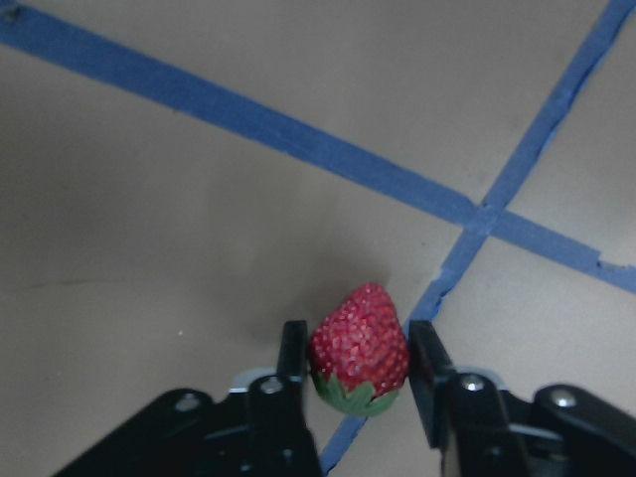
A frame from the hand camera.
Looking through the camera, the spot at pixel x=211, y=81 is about 11.6 centimeters away.
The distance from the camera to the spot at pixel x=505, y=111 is 13.7 centimeters.
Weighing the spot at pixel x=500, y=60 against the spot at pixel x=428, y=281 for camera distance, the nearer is the spot at pixel x=500, y=60.
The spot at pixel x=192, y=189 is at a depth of 12.7 centimeters.
